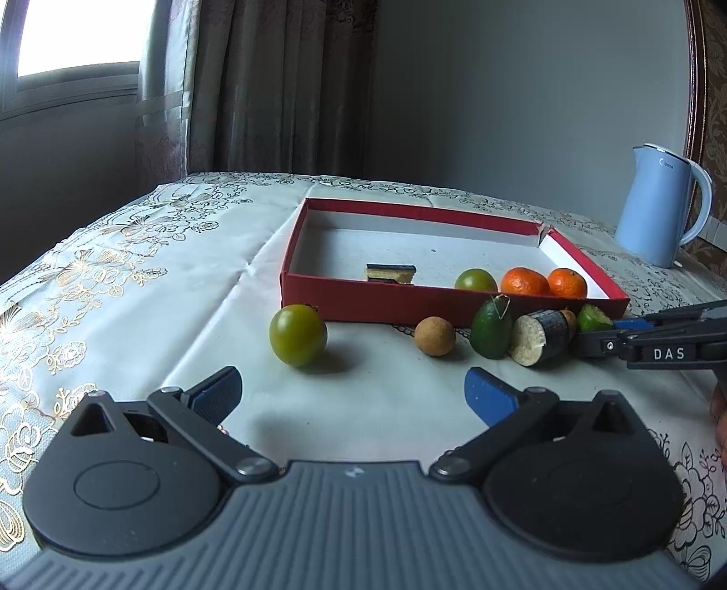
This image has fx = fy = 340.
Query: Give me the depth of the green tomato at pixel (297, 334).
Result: 0.180 m
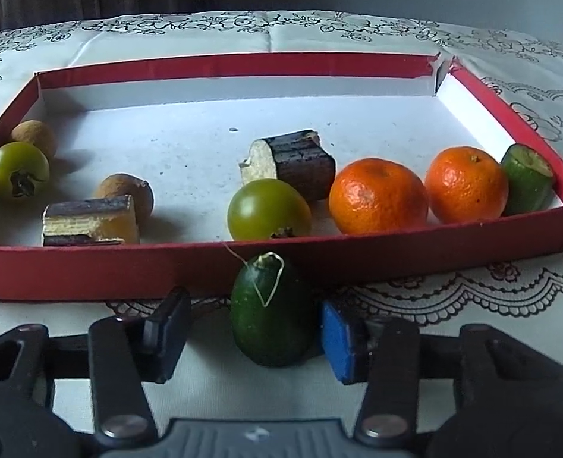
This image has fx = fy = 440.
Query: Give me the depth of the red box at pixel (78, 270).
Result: 0.149 m
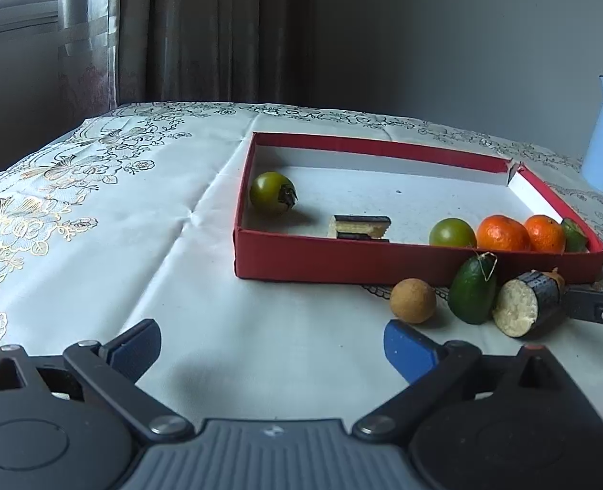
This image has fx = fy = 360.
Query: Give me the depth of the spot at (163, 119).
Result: 0.482 m
